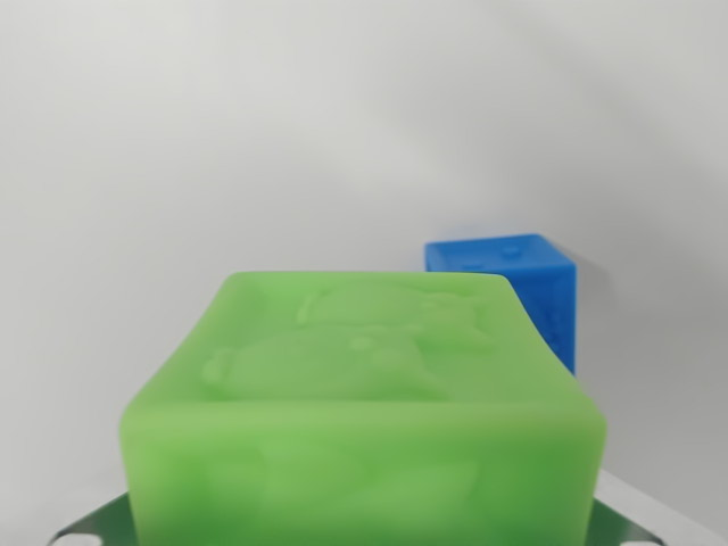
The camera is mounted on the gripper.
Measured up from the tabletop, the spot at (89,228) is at 0 millimeters.
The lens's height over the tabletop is 262 millimeters.
